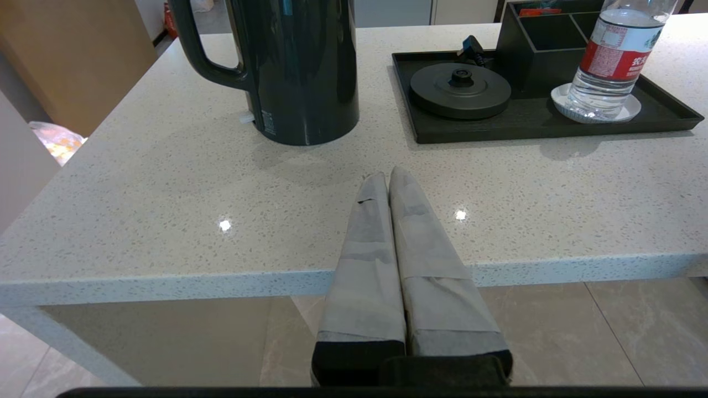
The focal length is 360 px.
Who's farther from the camera here, the tall black kettle at (301, 66) or the point at (211, 288)?
tall black kettle at (301, 66)
Given the kettle tray at (531, 130) and the point at (66, 268), return the one farther from the camera.
kettle tray at (531, 130)
What's the camera depth reading for the point at (264, 319)? Give it in mm. Roughly is fine. Just the number.
1169
how far away is the point at (656, 351) from the camera in this shot
Give it in mm. Roughly is fine. Just the number.
1091
dist the kettle tray at (531, 130) to the tall black kettle at (301, 66)? Give it in mm. Roughly is fine. Just the number.
285
is the camera less than 300mm away from the point at (98, 368)
Reply YES or NO.
NO
Estimate the distance from the camera to the point at (240, 53). Give it in mm. Roughly is fine. Just the number.
396
Could you estimate how far the point at (614, 174) is from the camera? Give it in mm. Roughly is fine. Just the number.
396
